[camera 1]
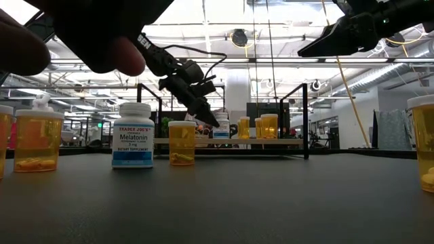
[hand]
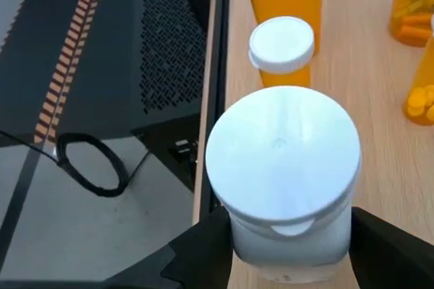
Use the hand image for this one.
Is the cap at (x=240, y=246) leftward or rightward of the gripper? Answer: It's left for the cap at (x=240, y=246).
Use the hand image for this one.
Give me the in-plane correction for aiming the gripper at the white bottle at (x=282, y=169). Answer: Move 0.5 cm to the left and 3.1 cm up to align with the white bottle at (x=282, y=169).
